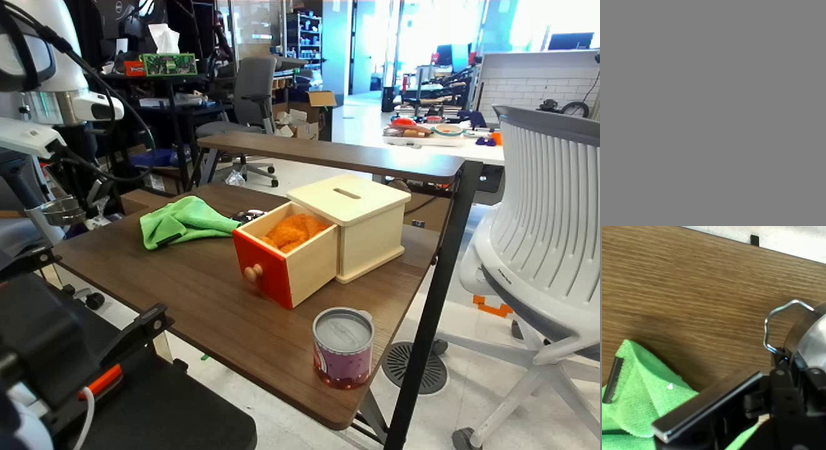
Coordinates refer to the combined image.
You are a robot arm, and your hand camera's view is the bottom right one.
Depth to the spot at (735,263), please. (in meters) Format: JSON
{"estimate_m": 0.197}
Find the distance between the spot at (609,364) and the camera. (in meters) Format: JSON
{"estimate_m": 0.234}
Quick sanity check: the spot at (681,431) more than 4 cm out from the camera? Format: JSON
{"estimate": true}
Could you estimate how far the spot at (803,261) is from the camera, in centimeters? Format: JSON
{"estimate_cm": 19.4}
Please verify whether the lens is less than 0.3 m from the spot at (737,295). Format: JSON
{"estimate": true}
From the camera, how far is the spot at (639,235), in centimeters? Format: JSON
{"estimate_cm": 19.2}
